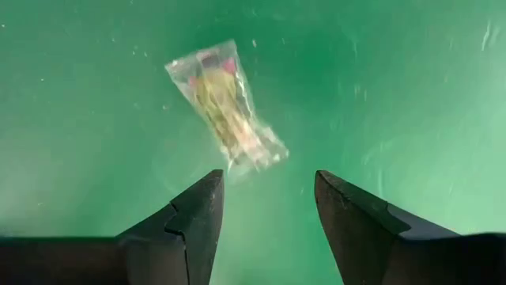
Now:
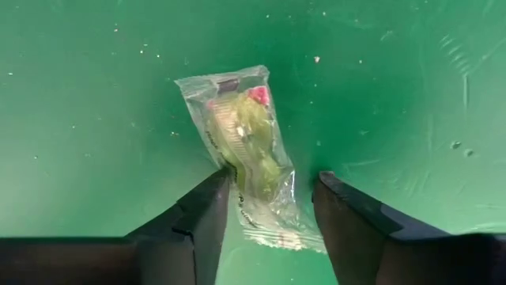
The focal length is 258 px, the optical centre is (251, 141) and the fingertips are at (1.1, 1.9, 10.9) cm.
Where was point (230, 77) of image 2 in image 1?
[208, 52]
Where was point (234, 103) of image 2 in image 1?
[214, 78]
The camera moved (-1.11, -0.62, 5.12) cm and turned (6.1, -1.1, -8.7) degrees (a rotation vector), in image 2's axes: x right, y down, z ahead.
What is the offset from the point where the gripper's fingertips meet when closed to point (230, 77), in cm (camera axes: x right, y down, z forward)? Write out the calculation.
Same point in image 1: (208, 52)
Lens distortion: small
Corrected for the turn = (208, 52) rotated by (-6.1, 1.1, 8.7) degrees = (226, 77)
Shift in x = 226 − 230 = -4 px, too small to triangulate
Depth ≈ 9.3 cm
Right of the camera = (x − centre x) × depth ÷ focal length = (230 − 251) × 9.3 ÷ 258 = -0.8 cm
Down from the camera = (y − centre y) × depth ÷ focal length = (77 − 141) × 9.3 ÷ 258 = -2.3 cm
Offset = (right, down, depth) − fingertips = (-0.8, -2.3, 9.3) − (1.1, 1.9, 10.9) = (-1.9, -4.2, -1.6) cm
If I closed now, would that point be between the fingertips? no
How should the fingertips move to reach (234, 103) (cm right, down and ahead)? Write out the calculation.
Same point in image 1: (214, 78)
Lens distortion: small
Corrected for the turn = (214, 78) rotated by (-6.1, 1.1, 8.7) degrees = (227, 102)
Shift in x = 227 − 234 = -7 px, too small to triangulate
Depth ≈ 9.5 cm
Right of the camera = (x − centre x) × depth ÷ focal length = (234 − 251) × 9.5 ÷ 258 = -0.6 cm
Down from the camera = (y − centre y) × depth ÷ focal length = (103 − 141) × 9.5 ÷ 258 = -1.4 cm
Offset = (right, down, depth) − fingertips = (-0.6, -1.4, 9.5) − (1.1, 1.9, 10.9) = (-1.7, -3.3, -1.4) cm
If I closed now, would that point be between the fingertips? no
